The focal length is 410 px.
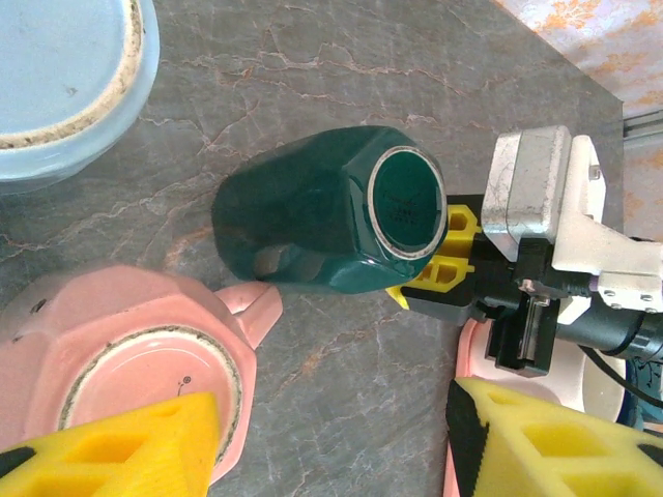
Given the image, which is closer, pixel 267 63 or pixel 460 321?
pixel 460 321

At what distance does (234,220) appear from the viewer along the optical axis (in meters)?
0.213

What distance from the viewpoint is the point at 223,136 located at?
0.780ft

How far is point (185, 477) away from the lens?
72mm

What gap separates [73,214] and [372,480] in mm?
265

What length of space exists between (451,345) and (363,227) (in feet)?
0.794

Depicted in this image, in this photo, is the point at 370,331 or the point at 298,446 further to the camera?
the point at 370,331

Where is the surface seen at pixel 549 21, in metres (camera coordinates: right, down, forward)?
(0.247, -0.252, 0.446)

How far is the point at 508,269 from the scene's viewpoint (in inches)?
7.49

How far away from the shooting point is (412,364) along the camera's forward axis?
32.7 centimetres

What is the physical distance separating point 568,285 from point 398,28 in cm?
26.3

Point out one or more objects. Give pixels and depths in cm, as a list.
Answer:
- green mug (310,217): 16.8 cm
- pale blue vessel (62,72): 12.1 cm

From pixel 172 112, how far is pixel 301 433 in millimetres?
210

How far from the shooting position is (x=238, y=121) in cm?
24.4

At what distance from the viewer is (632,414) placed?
0.372 meters

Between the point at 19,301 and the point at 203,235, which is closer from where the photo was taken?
the point at 19,301

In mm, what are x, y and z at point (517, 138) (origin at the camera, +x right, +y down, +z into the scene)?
(70, -41, 149)

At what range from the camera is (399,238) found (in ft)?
0.542
